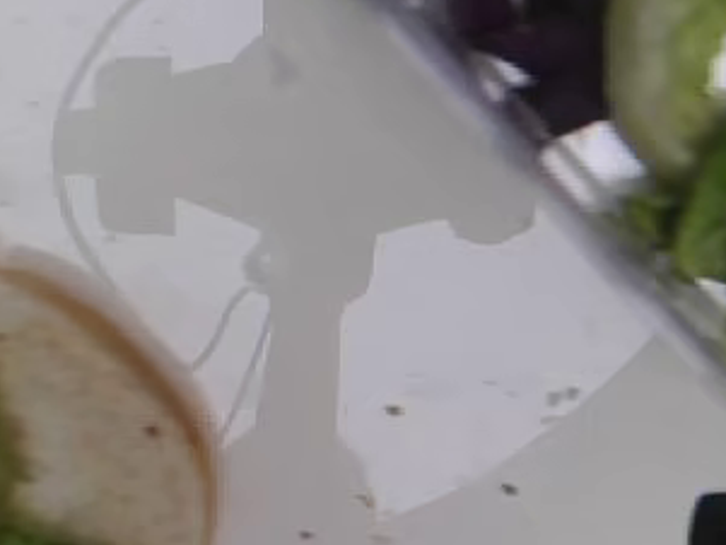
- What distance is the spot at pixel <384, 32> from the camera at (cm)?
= 20
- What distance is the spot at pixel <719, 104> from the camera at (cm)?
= 19
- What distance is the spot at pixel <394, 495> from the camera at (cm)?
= 22
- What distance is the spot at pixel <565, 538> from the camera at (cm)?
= 23
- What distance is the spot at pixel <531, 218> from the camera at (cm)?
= 21
